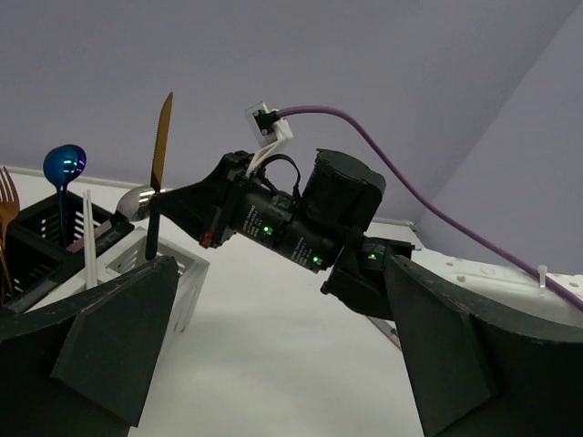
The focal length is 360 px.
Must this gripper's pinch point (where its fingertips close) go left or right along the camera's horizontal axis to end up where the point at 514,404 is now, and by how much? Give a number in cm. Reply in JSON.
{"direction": "right", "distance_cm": 4.7}

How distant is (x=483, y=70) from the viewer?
842 millimetres

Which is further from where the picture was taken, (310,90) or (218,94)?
(310,90)

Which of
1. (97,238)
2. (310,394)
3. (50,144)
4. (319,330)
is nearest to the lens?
(97,238)

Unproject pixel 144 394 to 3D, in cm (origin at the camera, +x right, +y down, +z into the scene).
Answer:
(-5.0, 5.7, 11.7)

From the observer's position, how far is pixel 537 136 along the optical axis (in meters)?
0.853

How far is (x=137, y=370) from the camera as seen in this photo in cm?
11.0

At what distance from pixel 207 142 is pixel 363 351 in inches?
20.49

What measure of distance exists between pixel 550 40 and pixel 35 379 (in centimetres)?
112.0

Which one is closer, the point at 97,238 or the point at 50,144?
the point at 97,238

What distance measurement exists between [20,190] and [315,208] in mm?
574

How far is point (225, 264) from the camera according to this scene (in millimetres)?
665

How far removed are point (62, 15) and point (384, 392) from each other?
78.2 cm

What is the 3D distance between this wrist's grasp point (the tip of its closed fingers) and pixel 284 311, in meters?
0.498

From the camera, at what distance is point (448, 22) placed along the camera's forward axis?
0.737 metres

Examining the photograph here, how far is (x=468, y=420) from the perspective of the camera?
0.265 ft

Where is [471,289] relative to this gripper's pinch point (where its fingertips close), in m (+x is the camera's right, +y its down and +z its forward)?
(0.166, 0.043, 0.171)

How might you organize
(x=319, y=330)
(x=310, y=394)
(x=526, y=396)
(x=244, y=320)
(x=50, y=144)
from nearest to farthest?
(x=526, y=396) < (x=310, y=394) < (x=244, y=320) < (x=319, y=330) < (x=50, y=144)

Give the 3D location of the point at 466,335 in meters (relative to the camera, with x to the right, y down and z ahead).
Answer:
(0.039, 0.025, 0.080)

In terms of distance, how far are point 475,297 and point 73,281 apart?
39.6 centimetres

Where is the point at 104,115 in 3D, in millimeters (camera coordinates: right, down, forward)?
(-356, -203, 662)

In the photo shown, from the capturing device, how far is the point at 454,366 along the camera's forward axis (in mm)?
87

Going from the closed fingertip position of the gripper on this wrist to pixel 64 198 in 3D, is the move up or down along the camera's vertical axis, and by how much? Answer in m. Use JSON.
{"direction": "up", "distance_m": 0.049}

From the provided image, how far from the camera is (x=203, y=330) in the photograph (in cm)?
53.6

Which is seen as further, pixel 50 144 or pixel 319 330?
pixel 50 144

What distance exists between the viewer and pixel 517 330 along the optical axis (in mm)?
70

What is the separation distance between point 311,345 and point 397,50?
0.619 metres
